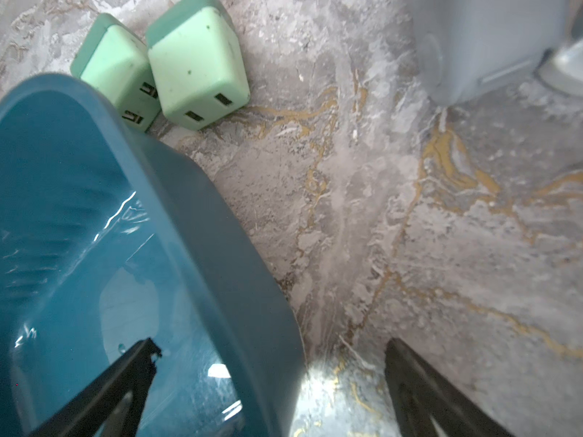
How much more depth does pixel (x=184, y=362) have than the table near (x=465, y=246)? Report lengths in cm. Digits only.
3.8
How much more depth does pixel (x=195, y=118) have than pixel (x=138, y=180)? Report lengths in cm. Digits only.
6.4
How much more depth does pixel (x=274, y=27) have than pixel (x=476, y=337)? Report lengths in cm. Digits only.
2.6
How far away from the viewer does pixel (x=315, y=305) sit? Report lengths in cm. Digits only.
11.3
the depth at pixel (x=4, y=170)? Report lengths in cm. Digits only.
10.1
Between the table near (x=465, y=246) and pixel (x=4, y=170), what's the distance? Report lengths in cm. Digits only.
19.7
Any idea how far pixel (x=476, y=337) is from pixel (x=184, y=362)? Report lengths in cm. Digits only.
13.8
